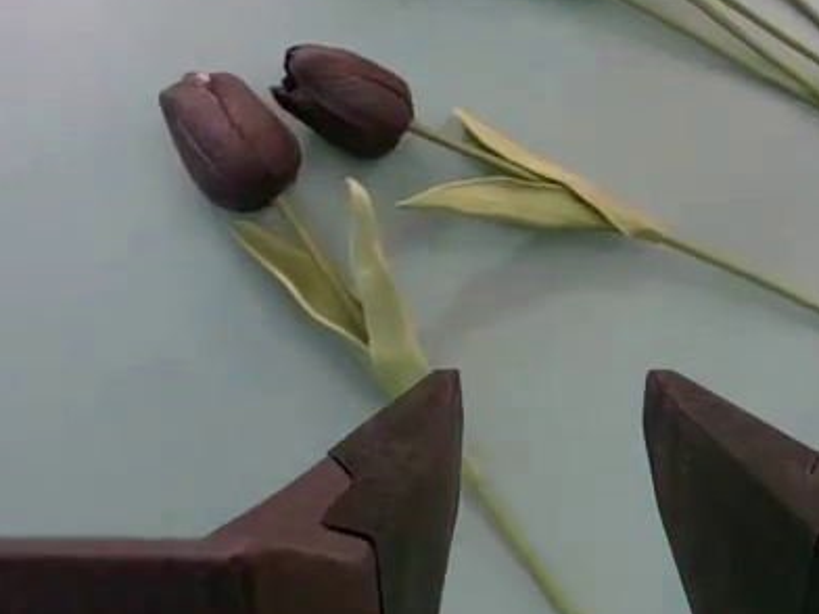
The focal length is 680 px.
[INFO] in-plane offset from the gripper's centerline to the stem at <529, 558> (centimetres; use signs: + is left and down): 0, 11
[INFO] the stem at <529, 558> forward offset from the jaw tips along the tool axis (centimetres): 9
